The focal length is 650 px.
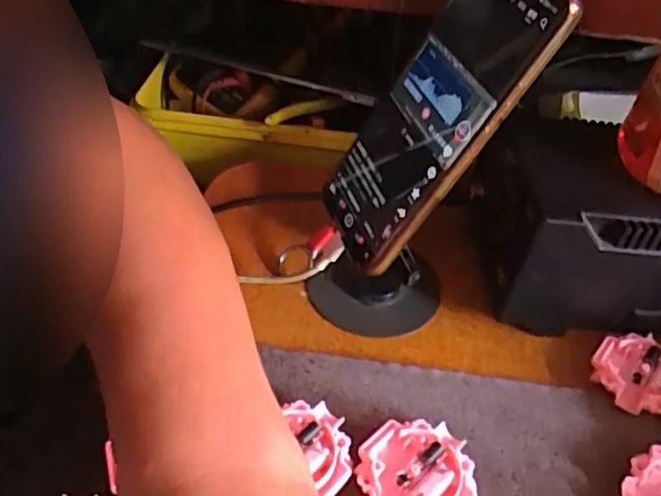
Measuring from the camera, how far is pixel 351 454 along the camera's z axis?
307mm

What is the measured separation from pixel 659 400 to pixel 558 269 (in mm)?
83

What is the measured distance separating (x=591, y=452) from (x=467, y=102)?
0.18 m

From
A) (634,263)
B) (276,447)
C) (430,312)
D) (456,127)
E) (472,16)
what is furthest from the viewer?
(472,16)

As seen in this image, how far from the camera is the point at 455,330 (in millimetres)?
389

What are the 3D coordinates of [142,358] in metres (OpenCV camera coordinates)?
(-0.068, 0.039, 0.238)

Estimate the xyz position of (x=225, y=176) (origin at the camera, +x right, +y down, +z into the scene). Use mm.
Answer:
(-78, -54, 482)

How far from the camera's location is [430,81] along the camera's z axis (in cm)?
32.1

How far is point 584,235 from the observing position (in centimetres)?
33.0

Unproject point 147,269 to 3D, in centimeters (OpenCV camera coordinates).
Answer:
(-7.0, 0.8, 25.1)

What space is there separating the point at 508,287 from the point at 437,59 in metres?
0.13

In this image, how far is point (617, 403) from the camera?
344mm

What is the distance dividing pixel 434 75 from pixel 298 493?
20.8 centimetres

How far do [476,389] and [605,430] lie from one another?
0.07 m

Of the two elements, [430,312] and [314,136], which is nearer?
[430,312]

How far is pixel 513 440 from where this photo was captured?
0.33m

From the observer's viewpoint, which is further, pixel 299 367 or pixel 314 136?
pixel 314 136

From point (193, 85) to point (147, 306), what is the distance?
0.37m

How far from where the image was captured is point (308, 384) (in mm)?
347

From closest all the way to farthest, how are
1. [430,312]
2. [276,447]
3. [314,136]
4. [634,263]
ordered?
[276,447]
[634,263]
[430,312]
[314,136]

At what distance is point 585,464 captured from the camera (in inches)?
12.59

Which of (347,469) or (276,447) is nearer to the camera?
(276,447)

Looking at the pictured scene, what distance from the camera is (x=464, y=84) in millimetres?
300
